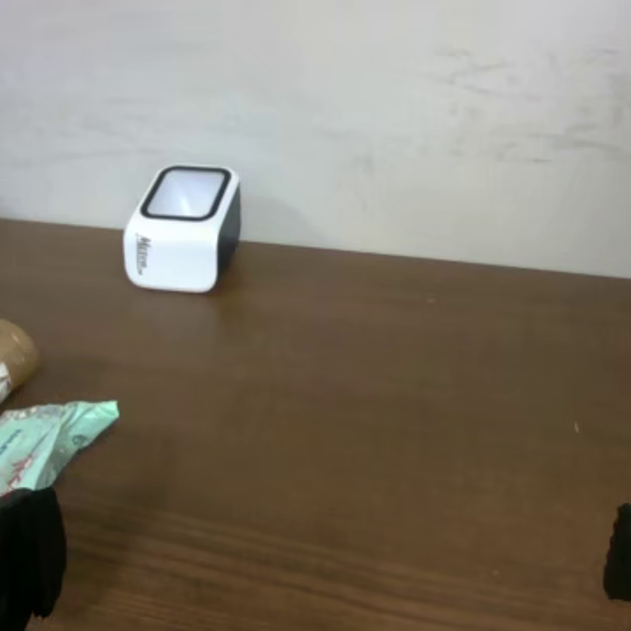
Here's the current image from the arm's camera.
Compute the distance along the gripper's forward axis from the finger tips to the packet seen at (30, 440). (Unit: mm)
174mm
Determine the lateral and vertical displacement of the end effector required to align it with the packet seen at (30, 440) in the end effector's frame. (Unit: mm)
160mm to the left, 116mm down
